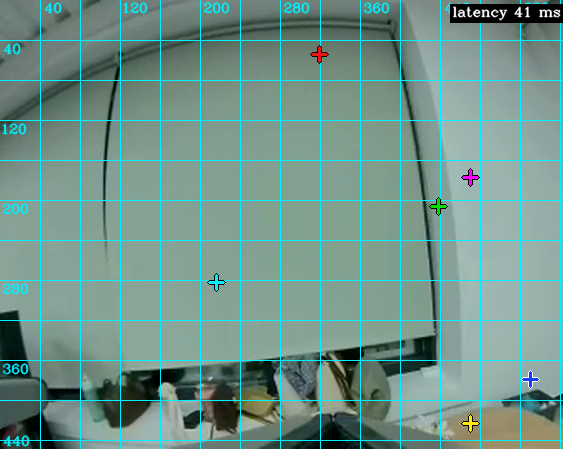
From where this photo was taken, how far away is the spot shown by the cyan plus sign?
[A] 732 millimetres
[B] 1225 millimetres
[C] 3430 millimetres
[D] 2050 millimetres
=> [B] 1225 millimetres
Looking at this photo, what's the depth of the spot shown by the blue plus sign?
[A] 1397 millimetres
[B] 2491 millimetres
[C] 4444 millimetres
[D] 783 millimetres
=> [D] 783 millimetres
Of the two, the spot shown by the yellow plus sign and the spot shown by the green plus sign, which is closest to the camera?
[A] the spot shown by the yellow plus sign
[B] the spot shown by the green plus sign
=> [A] the spot shown by the yellow plus sign
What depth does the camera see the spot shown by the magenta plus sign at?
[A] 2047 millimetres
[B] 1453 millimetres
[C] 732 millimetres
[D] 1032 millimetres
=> [D] 1032 millimetres
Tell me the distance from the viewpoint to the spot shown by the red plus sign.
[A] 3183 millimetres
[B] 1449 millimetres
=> [B] 1449 millimetres
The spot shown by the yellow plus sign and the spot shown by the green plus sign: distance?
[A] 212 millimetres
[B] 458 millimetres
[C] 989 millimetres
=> [C] 989 millimetres
